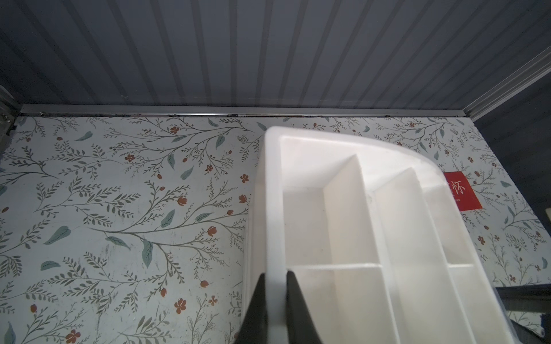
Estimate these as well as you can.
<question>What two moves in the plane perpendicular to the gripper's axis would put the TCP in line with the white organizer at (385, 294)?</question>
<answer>Right by 71 mm; down by 35 mm</answer>
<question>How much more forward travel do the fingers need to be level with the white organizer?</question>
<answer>~15 mm</answer>
